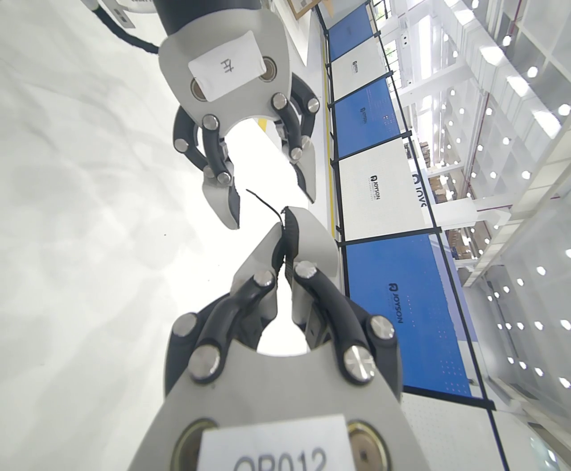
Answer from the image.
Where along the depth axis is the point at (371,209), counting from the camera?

2064 mm

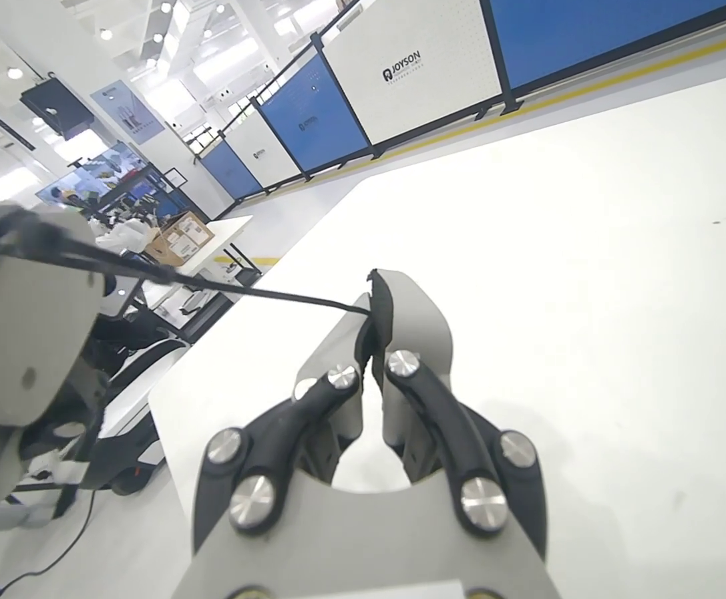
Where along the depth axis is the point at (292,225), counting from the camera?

2537 mm

